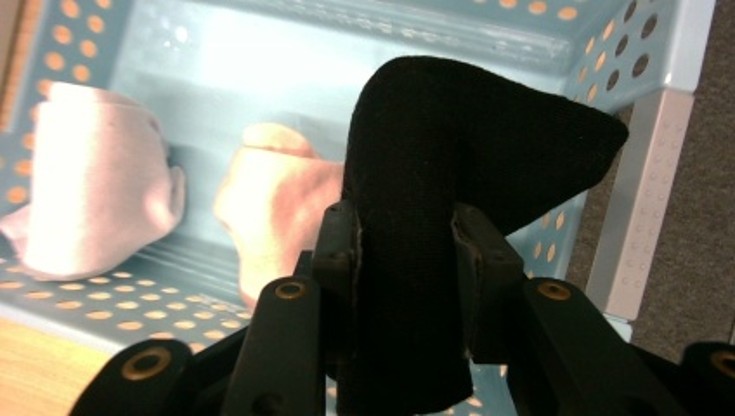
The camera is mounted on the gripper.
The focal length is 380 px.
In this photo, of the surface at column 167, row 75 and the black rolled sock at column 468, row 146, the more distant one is the surface at column 167, row 75.
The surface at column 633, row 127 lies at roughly 5.3 in from the camera.
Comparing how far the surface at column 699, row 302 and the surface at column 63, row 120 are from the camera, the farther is the surface at column 699, row 302.
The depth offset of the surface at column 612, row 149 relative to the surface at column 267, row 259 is -1.4 in.
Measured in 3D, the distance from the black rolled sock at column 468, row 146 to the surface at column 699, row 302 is 36.3 in.
